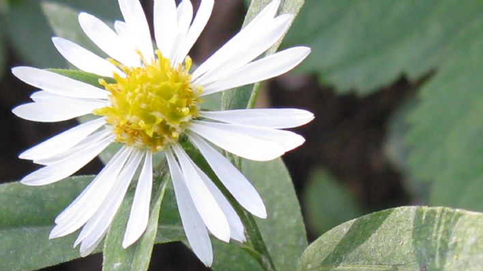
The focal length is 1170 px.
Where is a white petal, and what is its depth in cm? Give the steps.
Location: (189, 216)
Edges: (169, 153), (208, 266)
Apparent span = √((208 − 169)² + (266 − 153)²) = 120 px
True span ≈ 1.1 cm
Distance from the camera = focal length × true span / apparent span = 1170 × 1.1 / 120 = 10.7 cm
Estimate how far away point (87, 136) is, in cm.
11.2
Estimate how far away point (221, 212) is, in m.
0.103
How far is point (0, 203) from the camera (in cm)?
10.9
